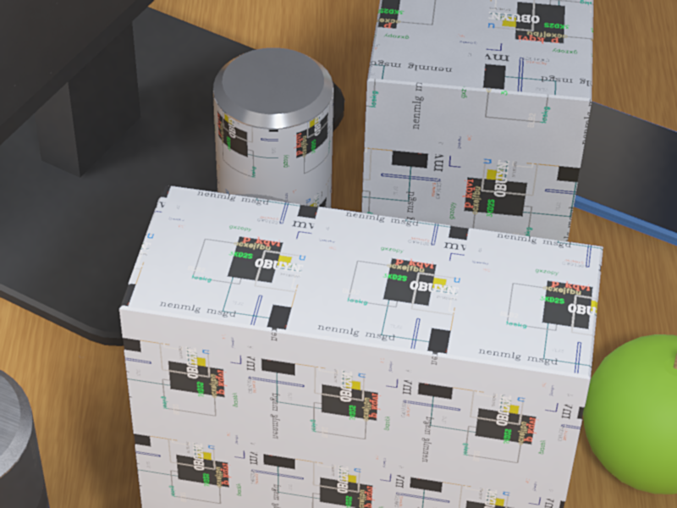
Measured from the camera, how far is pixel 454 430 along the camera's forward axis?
1.857 ft

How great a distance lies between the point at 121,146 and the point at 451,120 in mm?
258

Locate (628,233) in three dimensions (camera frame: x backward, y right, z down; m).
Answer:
(-0.865, 0.150, -0.011)

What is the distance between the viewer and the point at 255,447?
0.593 meters

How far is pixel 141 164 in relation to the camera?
879 millimetres

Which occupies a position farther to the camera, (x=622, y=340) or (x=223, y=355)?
(x=622, y=340)

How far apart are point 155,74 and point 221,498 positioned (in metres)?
0.367

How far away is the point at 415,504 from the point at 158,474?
96 mm

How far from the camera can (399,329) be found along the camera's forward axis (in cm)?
54.6

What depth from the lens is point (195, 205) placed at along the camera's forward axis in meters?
0.584

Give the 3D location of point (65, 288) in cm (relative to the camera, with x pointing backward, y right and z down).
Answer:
(-81.8, -13.3, 1.7)

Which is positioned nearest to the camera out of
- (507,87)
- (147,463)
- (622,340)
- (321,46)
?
(147,463)

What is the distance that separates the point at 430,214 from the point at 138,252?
0.581 ft

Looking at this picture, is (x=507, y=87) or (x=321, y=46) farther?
(x=321, y=46)

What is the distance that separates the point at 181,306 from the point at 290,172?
0.662ft

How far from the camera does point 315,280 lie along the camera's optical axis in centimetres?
56.0

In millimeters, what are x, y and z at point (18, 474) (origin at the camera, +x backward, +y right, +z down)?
(-619, -118, 81)

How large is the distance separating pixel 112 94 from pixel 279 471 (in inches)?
12.80

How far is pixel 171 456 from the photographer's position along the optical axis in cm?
60.6

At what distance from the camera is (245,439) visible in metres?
0.591

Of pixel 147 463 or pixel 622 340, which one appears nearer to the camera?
pixel 147 463

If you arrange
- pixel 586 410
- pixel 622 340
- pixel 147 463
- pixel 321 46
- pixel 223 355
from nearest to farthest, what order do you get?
1. pixel 223 355
2. pixel 147 463
3. pixel 586 410
4. pixel 622 340
5. pixel 321 46

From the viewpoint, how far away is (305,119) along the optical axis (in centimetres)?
72.6
